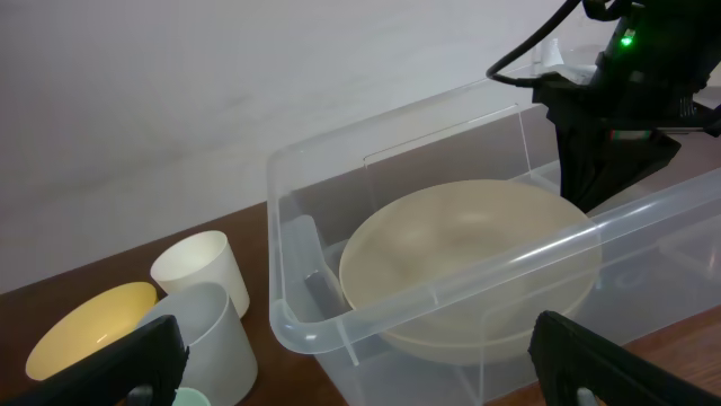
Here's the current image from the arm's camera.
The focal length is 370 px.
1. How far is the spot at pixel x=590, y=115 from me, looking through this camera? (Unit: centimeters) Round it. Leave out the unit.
24
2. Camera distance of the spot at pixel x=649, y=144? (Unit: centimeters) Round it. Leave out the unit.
24
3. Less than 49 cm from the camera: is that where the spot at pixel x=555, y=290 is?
yes
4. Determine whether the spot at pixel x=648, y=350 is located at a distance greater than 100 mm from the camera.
yes
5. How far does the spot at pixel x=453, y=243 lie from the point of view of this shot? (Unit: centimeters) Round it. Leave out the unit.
36
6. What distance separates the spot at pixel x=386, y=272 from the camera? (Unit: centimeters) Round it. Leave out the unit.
33
